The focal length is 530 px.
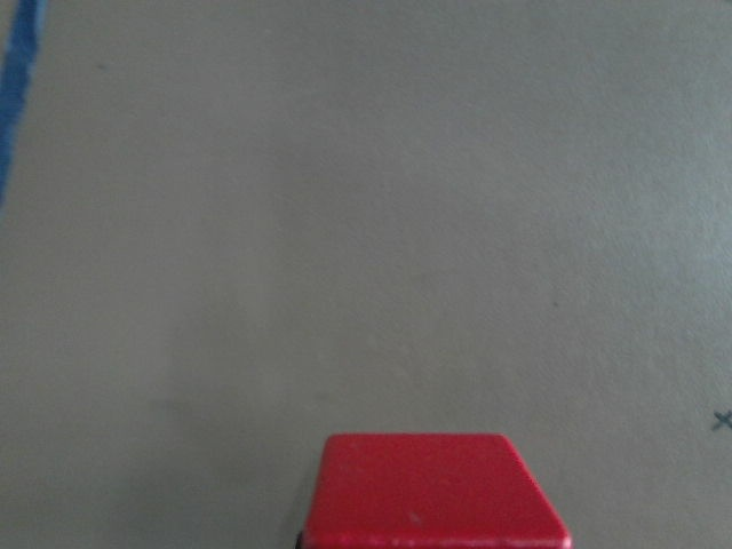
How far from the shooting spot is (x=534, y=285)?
6.49 inches

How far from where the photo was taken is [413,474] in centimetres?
10.4

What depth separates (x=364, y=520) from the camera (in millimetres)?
86

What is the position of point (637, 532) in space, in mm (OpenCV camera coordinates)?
(88, 85, 172)

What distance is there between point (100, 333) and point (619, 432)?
16.7 cm

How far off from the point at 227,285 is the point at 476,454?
0.298 feet

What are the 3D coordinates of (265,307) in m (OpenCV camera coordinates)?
(-0.032, 0.011, 0.165)

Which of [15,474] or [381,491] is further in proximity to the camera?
[15,474]

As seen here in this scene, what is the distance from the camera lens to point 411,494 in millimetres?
96

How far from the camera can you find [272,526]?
0.17 meters

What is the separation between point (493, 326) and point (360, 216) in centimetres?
5.4

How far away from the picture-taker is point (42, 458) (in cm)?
16.8

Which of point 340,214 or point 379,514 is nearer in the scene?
point 379,514

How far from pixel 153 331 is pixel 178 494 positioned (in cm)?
5.3

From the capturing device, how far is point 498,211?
163 millimetres

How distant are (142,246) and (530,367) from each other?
127mm

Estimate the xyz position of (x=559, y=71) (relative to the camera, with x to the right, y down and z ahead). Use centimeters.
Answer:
(5.8, -6.1, 16.0)

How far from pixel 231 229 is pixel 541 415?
0.373 feet

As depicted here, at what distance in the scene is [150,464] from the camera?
0.17 meters

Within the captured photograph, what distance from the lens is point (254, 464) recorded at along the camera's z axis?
6.65 inches
